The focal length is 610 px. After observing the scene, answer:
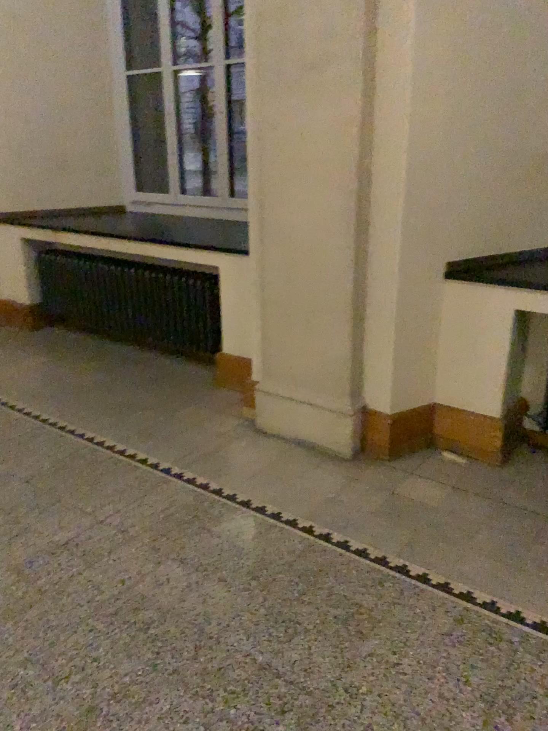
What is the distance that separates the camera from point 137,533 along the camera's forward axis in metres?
2.45

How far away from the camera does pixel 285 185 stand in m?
2.86

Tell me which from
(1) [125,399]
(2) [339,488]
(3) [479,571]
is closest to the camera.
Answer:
(3) [479,571]

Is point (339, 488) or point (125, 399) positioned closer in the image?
point (339, 488)

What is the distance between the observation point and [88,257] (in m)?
4.51

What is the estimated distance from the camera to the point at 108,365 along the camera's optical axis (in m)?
4.25

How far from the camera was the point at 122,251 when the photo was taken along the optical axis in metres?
4.27

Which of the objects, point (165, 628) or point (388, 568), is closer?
point (165, 628)

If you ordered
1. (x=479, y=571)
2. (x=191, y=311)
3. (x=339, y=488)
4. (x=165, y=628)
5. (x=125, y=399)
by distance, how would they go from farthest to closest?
(x=191, y=311)
(x=125, y=399)
(x=339, y=488)
(x=479, y=571)
(x=165, y=628)

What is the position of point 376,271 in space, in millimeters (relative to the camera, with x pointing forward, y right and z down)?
(2785, 476, -395)

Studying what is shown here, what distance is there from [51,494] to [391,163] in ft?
6.88

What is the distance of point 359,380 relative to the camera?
2.96 meters

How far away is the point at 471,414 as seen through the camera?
9.92 feet

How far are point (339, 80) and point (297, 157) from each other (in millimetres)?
379

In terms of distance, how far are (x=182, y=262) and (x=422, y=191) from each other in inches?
69.6

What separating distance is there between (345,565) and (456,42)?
85.2 inches

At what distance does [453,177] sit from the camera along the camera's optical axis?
275cm

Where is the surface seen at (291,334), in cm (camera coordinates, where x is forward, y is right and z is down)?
(305, 9, -12)

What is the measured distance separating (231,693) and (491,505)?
1.41m

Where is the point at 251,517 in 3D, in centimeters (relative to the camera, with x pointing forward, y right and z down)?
(256, -9, 67)

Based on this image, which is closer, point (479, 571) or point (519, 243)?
point (479, 571)

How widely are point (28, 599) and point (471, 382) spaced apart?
2141mm

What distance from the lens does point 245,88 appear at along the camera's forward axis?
2994mm
